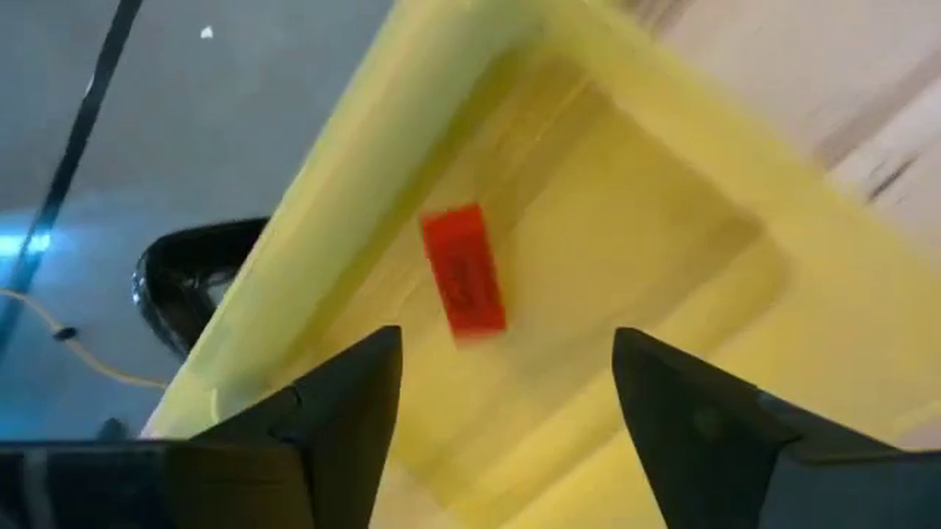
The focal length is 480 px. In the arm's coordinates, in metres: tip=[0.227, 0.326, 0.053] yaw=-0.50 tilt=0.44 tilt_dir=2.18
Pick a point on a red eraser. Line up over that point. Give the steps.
Red eraser: pixel (463, 272)
Spot straight below the gripper: (568, 300)
Error right in the picture ≈ -0.034 m
Error up in the picture ≈ 0.009 m
Picture right, in the arm's axes = (cos(yaw), sin(yaw)) = (cos(-0.50), sin(-0.50)) = (0.878, -0.479)
Picture up, in the arm's axes = (-sin(yaw), cos(yaw)) = (0.479, 0.878)
Move = error right × picture right + error up × picture up = -0.034 × (0.878, -0.479) + 0.009 × (0.479, 0.878) = (-0.026, 0.024) m
New position = tip + move = (0.227, 0.326) + (-0.026, 0.024) = (0.201, 0.350) m
Length of the move = √((-0.026)² + 0.024²) = 0.035 m
Lined up to begin with (within 0.02 m)? 0.035 ≥ 0.02, so no
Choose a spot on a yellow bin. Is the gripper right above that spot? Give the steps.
Yellow bin: pixel (618, 265)
Spot straight below the gripper: (568, 300)
Error right in the picture ≈ 0.015 m
Error up in the picture ≈ 0.013 m
Picture right, in the arm's axes = (cos(yaw), sin(yaw)) = (cos(-0.50), sin(-0.50)) = (0.878, -0.479)
Picture up, in the arm's axes = (-sin(yaw), cos(yaw)) = (0.479, 0.878)
Move = error right × picture right + error up × picture up = 0.015 × (0.878, -0.479) + 0.013 × (0.479, 0.878) = (0.019, 0.004) m
New position = tip + move = (0.227, 0.326) + (0.019, 0.004) = (0.246, 0.330) m
Length of the move = √(0.019² + 0.004²) = 0.019 m
Lined up (within 0.02 m)? 0.019 < 0.02, so yes
